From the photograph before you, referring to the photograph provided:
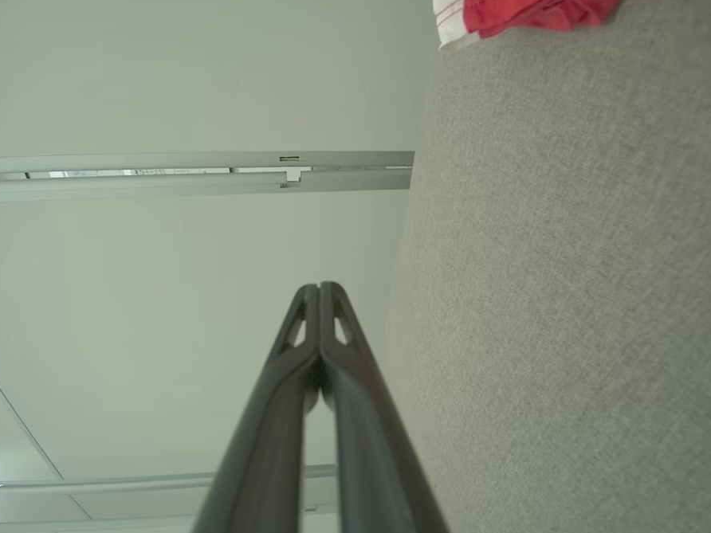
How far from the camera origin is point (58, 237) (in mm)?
669

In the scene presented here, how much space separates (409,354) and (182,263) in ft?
1.735

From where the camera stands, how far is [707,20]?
0.413ft

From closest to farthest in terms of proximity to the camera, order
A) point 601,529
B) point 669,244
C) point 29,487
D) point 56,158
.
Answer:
point 669,244 → point 601,529 → point 56,158 → point 29,487

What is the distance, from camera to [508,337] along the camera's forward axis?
23.1cm

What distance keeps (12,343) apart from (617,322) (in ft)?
3.459

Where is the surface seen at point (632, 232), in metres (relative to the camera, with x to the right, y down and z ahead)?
(0.101, -0.013, 0.155)

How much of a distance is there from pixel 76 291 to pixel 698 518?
0.906m

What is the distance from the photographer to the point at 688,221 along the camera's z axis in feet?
0.445

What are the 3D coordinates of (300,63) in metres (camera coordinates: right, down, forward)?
(-0.085, -0.323, 0.615)

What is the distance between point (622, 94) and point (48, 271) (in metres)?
0.890

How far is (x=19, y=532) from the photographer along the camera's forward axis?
1140 millimetres

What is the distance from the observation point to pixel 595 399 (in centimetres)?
17.5

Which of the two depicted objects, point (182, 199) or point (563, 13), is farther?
point (182, 199)

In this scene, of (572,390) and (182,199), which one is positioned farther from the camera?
(182,199)

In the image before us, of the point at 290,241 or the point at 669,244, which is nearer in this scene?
the point at 669,244

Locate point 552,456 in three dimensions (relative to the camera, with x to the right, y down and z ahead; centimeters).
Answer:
(9.5, 9.2, 20.0)

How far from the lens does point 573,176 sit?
0.597 feet

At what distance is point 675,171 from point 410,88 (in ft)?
1.949

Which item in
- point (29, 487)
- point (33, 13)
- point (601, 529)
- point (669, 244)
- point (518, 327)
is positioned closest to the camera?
point (669, 244)

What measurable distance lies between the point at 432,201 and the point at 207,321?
2.146 ft

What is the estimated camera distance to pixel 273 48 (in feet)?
1.954

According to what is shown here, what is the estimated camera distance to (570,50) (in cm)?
18.1
